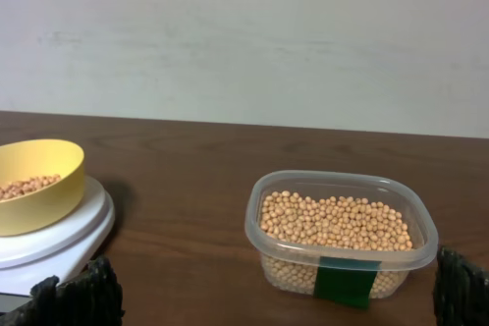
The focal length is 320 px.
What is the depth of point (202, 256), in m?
0.326
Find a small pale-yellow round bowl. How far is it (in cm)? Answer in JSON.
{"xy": [30, 205], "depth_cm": 26.9}
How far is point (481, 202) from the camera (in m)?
0.422
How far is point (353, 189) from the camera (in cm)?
33.2
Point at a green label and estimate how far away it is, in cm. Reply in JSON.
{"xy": [340, 285], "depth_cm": 26.3}
